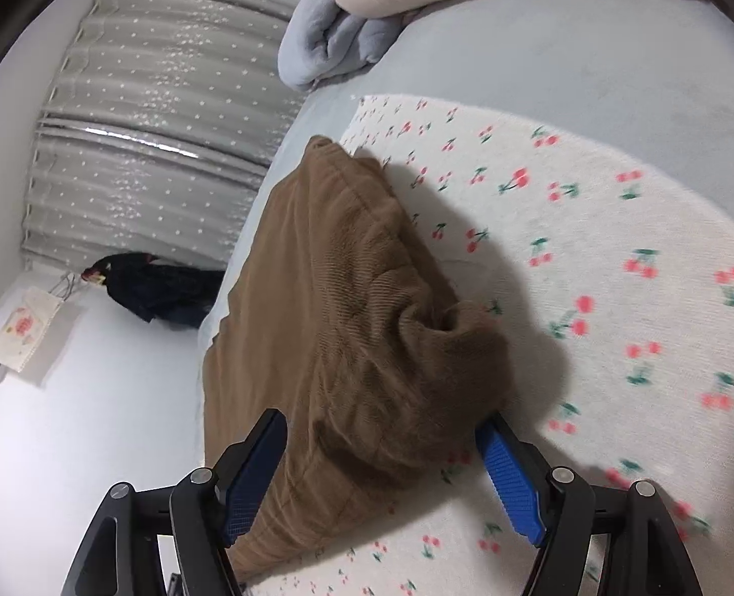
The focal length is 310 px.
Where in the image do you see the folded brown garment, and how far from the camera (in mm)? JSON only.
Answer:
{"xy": [359, 320], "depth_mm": 119}

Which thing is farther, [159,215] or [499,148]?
[159,215]

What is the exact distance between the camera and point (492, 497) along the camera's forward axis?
0.116 m

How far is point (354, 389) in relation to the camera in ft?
0.379

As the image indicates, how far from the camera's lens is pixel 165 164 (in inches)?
71.22

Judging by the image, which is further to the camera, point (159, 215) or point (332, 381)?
point (159, 215)

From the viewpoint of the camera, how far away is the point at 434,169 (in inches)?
9.26

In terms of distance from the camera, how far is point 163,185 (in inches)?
74.20

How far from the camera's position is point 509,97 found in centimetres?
18.3

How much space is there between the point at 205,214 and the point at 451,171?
2414mm

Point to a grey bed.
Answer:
(556, 51)

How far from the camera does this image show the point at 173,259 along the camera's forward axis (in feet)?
7.310

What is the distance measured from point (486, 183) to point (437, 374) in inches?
5.47

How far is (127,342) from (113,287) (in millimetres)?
500

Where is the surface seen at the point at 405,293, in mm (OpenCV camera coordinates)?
(14, -2, 114)

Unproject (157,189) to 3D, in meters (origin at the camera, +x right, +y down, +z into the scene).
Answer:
(-1.584, -0.853, 1.878)

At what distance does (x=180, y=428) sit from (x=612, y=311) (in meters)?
2.161

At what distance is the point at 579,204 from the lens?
124mm

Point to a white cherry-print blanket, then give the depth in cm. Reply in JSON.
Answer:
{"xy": [606, 227], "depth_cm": 10.9}

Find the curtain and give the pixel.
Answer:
(140, 126)

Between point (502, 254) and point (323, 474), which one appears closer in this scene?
point (323, 474)
